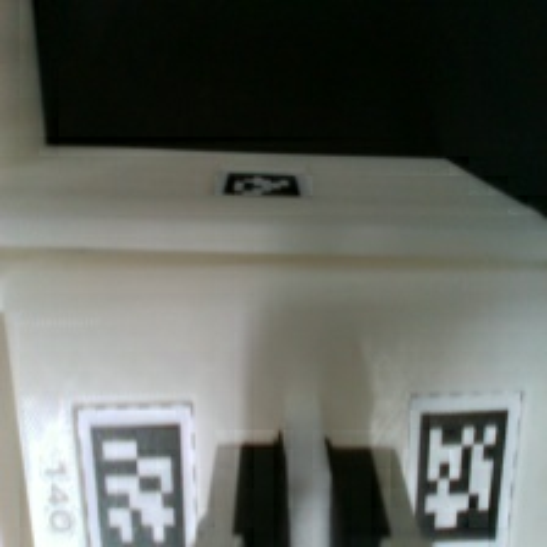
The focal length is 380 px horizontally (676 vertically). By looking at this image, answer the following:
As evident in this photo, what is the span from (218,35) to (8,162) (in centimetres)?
6.5

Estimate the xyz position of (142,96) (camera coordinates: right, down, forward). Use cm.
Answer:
(-4.5, -3.2, 12.9)

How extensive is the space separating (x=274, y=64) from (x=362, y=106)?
0.03m

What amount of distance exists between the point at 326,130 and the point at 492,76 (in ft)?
0.19

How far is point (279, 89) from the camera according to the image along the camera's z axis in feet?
0.42

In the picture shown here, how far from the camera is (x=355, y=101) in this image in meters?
0.13

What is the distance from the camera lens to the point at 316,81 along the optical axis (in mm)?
129

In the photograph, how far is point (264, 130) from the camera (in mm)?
131

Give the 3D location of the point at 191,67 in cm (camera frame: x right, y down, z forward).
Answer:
(-2.8, -3.8, 12.8)

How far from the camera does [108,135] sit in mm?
130

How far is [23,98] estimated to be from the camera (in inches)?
4.66

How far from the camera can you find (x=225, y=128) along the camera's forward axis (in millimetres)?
131

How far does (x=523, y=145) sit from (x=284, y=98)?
0.08m

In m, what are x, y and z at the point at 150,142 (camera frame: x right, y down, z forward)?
(-0.043, -0.024, 0.131)

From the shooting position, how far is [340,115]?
0.13 meters

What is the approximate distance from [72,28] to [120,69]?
0.65 inches

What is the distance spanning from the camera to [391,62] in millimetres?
129
